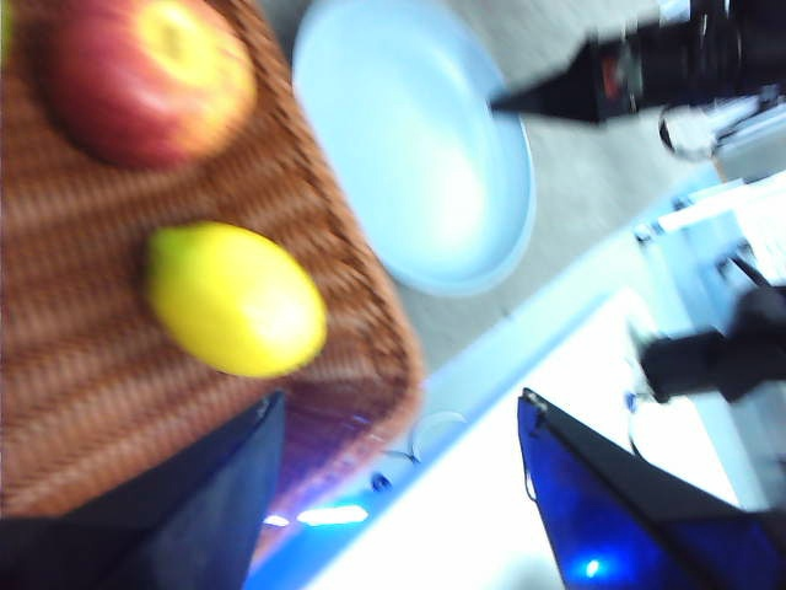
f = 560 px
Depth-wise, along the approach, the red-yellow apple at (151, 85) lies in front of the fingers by 4.1 inches.
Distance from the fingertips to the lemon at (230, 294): 4.5 inches.
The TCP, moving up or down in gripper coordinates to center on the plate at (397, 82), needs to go 2.9 inches up.
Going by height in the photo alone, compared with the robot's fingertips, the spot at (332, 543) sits lower.
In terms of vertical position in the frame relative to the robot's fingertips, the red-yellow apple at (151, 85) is further up.
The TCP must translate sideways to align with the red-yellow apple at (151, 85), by 3.6 inches to the left.
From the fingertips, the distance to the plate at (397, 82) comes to 12.9 inches.
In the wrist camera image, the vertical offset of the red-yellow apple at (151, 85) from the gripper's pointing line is 2.8 inches up.
